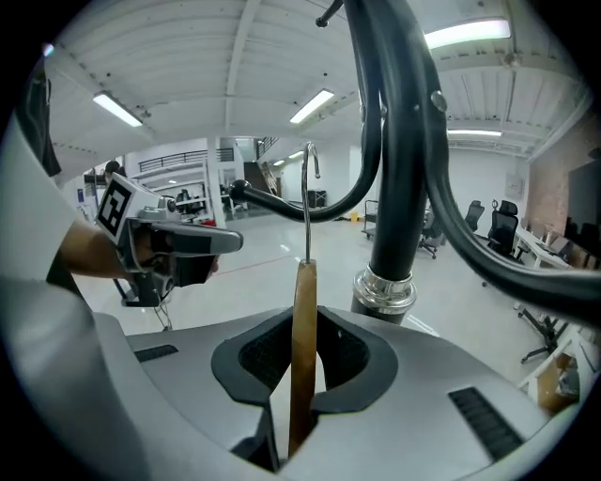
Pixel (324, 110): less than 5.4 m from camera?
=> yes
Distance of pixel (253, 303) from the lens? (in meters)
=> 1.4 m
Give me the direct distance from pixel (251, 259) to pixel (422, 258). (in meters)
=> 2.9 m
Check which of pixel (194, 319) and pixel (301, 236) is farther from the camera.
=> pixel (301, 236)
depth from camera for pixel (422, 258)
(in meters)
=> 2.0 m
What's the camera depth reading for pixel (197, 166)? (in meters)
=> 2.7 m
